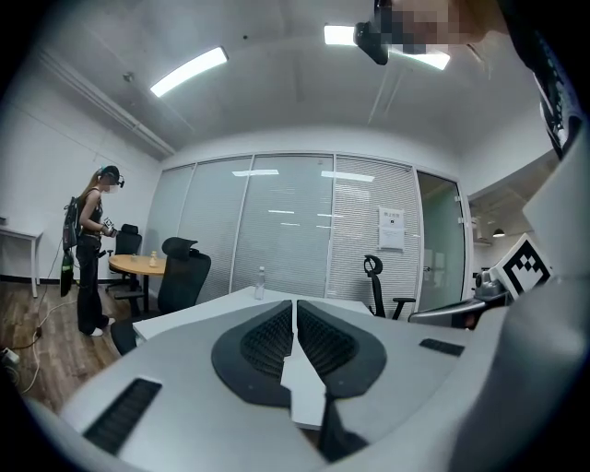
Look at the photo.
Input: Measure the point at 238,223 to the point at 280,237, straight line. Use meters. Just the number.
Output: 0.56
Input: From this vantage point, how far off is the point at 366,149 in meters? Just the number.
Output: 1.54
Input: Need depth of the point at 238,223 from the camera. Use meters. Just the number.
Output: 1.61
